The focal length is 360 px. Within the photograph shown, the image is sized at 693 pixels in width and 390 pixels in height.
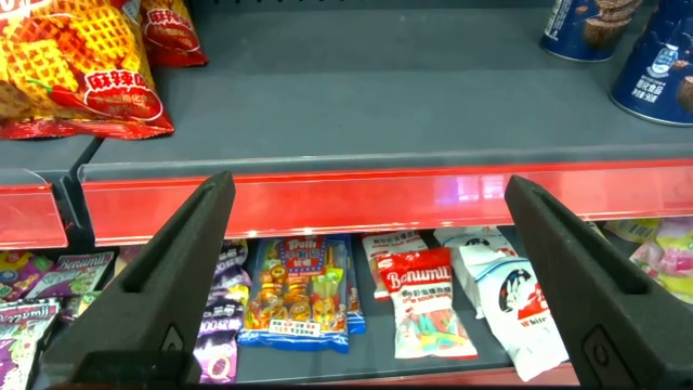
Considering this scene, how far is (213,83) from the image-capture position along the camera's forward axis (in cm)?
27.2

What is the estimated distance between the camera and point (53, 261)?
0.584 m

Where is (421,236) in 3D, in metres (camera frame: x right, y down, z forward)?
(0.132, 0.063, 0.624)

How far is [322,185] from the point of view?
19.8 centimetres

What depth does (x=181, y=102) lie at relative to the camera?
0.252 metres

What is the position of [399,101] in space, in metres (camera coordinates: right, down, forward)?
(0.038, -0.072, 0.256)

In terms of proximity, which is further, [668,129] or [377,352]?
[377,352]

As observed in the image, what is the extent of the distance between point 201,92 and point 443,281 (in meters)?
0.428

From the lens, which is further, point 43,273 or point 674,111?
point 43,273

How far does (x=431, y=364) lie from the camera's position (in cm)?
48.0

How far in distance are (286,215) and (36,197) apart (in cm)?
13.9

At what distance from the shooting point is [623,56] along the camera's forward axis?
1.048 ft

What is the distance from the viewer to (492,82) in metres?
0.280

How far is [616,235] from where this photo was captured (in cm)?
64.6

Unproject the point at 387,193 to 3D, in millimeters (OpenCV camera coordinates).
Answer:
(23, -4, 202)

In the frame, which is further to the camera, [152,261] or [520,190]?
[520,190]

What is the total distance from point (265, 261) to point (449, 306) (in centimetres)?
28.6

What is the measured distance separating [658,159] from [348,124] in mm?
192

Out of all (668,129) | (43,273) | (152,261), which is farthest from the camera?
(43,273)

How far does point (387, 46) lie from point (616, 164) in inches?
8.36

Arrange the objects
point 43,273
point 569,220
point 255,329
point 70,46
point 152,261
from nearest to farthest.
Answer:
point 152,261, point 569,220, point 70,46, point 255,329, point 43,273

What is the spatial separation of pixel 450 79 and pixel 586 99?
0.328 ft

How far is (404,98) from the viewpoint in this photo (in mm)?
260
